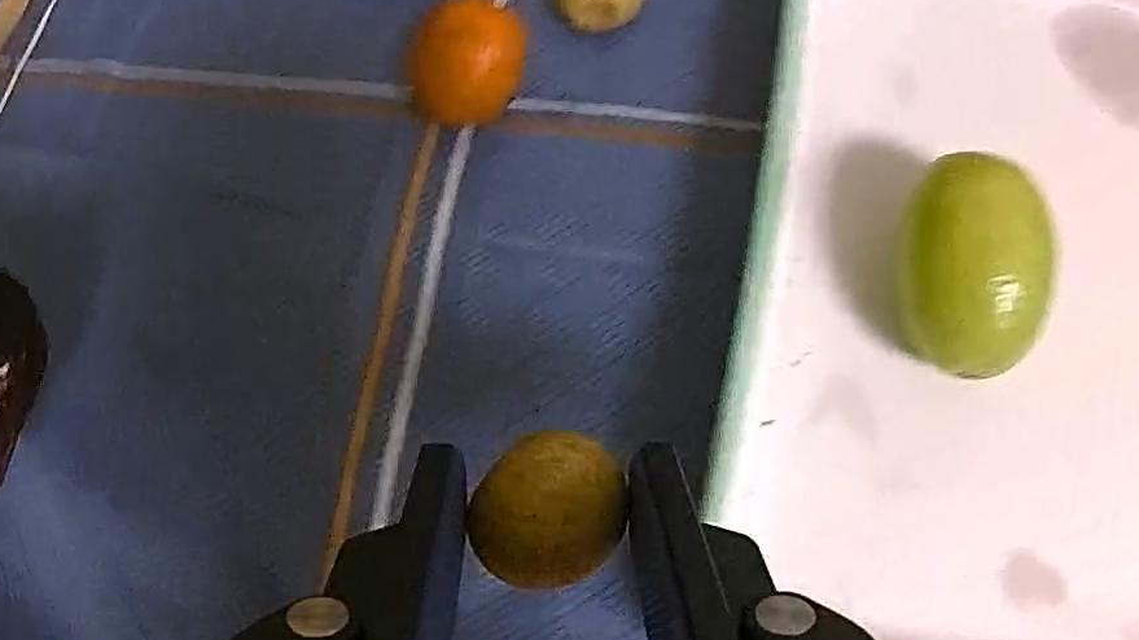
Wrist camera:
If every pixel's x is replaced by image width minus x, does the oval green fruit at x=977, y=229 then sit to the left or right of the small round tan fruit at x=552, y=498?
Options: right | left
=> left
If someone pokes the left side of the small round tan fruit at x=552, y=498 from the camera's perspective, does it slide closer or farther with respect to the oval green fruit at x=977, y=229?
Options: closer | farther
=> closer
